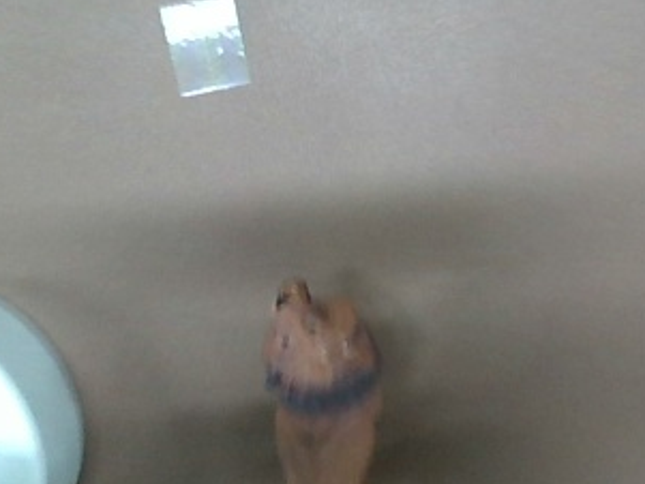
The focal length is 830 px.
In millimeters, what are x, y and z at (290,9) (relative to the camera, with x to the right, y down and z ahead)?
(-10, -76, 274)

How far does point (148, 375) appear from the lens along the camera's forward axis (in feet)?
0.974

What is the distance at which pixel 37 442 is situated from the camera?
10.48 inches

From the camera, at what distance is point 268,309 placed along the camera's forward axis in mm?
291

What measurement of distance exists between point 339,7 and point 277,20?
21 millimetres

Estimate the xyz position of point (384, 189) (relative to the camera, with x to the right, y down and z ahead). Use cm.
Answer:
(2.2, -1.8, 28.3)

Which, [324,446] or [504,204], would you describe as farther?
[504,204]

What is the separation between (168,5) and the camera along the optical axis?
0.276m

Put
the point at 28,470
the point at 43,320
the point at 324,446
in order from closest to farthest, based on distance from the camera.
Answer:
the point at 324,446
the point at 28,470
the point at 43,320

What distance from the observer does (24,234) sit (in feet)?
0.953

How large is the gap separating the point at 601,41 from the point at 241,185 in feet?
0.426

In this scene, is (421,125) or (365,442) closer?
(365,442)

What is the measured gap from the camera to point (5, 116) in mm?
284

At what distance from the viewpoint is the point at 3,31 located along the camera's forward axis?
0.280 m

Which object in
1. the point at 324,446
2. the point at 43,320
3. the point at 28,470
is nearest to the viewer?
the point at 324,446

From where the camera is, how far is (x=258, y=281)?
0.290 metres

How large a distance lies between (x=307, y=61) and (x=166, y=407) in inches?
5.15

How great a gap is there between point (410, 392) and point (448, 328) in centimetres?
2.7

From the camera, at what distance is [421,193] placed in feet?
0.927

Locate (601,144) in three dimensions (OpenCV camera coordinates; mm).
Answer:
(95, -33, 277)

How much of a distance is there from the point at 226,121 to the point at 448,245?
0.283 feet

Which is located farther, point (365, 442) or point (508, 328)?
point (508, 328)

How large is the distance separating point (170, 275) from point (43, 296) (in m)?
0.044
